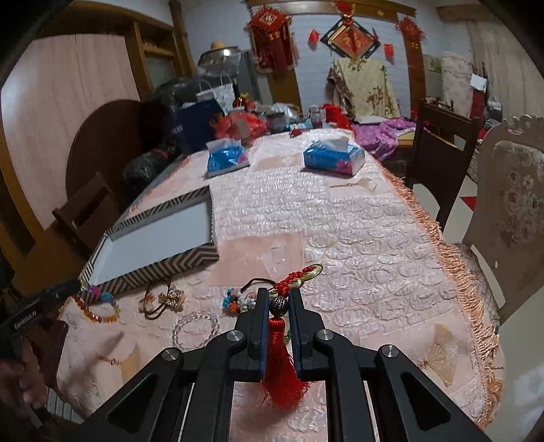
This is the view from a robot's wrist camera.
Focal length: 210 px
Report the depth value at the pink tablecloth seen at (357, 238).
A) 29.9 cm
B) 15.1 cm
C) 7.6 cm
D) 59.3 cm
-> A
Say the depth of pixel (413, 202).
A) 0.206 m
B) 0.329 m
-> B
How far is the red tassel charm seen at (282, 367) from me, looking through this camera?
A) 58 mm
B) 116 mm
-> B
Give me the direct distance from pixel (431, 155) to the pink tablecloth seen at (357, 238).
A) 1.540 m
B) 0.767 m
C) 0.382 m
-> B
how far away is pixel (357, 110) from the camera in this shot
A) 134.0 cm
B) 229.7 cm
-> B
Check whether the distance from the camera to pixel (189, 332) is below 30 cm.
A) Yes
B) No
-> A
